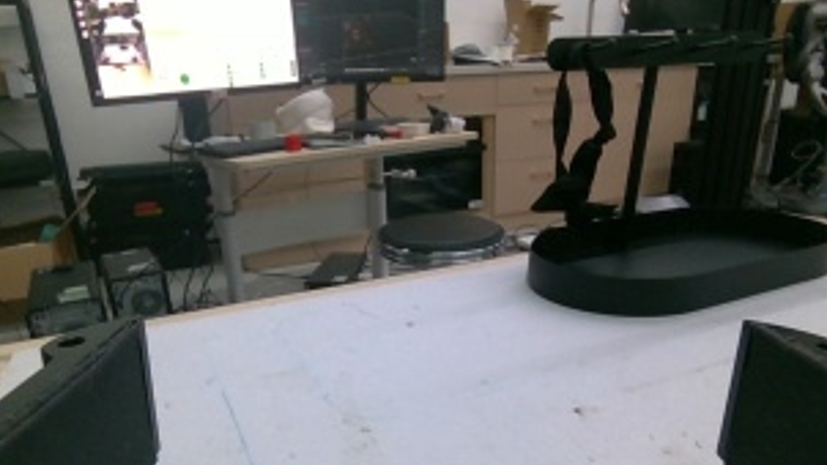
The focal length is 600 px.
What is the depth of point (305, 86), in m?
1.87
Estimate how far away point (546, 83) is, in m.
2.96
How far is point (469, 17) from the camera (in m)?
3.24
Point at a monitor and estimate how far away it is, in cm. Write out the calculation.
Position in the image: (179, 39)
Opposite edges: (79, 44), (292, 25)
Span in pixels = sqrt((292 - 79)**2 + (44 - 25)**2) = 214 px
Actual span ~ 58.4 cm
Depth = focal length * actual span / span in pixels = 600 * 58.4 / 214 = 163.7 cm
